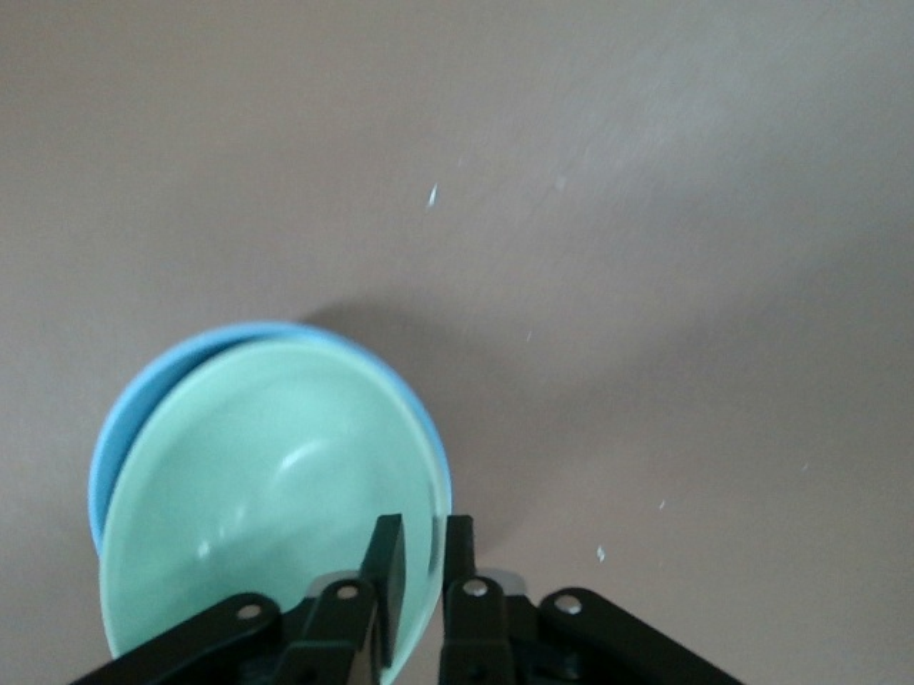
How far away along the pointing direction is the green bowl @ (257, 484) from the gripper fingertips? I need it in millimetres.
66 millimetres.
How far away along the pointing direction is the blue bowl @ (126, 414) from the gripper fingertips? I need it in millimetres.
46 millimetres.
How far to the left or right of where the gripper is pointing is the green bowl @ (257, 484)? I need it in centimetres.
Left by 7.3 centimetres.
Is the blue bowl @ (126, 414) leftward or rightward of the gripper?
Left.
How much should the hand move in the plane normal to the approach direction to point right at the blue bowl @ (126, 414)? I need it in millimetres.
Left by 114 millimetres / up by 29 millimetres.
